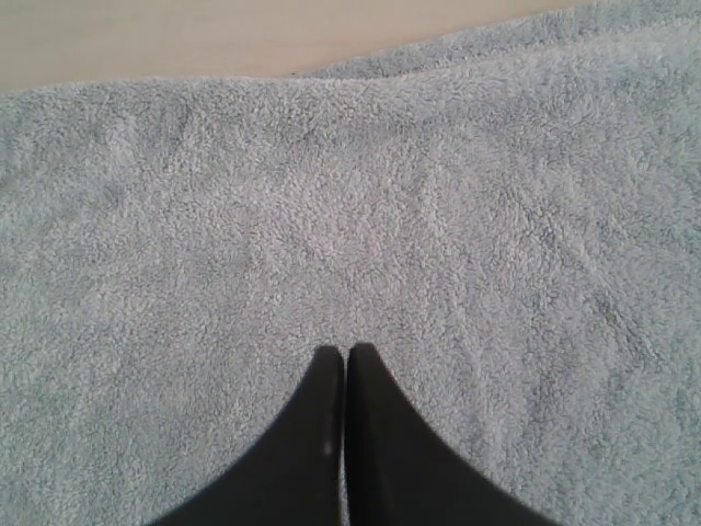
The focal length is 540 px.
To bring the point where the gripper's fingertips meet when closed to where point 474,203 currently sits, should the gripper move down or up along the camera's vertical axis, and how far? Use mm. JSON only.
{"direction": "up", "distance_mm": 51}

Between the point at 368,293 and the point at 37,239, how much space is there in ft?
0.699

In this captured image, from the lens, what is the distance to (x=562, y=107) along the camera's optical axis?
29.5cm

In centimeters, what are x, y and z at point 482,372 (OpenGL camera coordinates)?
(6.5, -6.5, -26.4)

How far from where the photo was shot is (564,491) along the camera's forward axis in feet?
0.797

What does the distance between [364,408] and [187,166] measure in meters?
0.273

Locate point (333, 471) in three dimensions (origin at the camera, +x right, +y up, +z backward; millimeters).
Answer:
(-2, -31, -72)

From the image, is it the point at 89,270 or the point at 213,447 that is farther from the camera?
the point at 89,270

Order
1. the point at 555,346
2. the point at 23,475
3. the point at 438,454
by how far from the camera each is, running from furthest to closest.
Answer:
the point at 23,475 → the point at 555,346 → the point at 438,454

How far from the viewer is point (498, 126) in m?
0.299

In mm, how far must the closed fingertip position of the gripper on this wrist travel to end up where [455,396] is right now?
158

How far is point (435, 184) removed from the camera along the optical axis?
0.974 ft

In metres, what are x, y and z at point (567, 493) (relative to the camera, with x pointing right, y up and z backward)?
(0.097, -0.113, -0.242)

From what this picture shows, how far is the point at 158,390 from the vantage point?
29.6cm

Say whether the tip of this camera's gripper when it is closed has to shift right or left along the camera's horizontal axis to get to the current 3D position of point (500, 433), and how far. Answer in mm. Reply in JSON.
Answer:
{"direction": "right", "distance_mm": 71}

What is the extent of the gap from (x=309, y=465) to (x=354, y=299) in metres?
0.216

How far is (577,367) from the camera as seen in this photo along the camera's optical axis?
25.7 cm

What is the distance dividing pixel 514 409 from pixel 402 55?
20.7cm

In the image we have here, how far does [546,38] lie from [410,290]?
163 mm

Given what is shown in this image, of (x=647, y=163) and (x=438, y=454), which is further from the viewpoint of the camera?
(x=647, y=163)

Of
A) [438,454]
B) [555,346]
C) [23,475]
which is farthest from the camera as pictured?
[23,475]

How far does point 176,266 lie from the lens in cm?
31.5

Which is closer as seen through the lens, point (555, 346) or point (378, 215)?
point (555, 346)

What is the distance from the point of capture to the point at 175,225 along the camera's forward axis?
1.059 ft

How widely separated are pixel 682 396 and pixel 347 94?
23.1 cm

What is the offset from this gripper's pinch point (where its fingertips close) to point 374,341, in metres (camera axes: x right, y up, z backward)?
(0.014, -0.021, -0.159)

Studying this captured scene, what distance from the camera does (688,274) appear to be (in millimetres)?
258
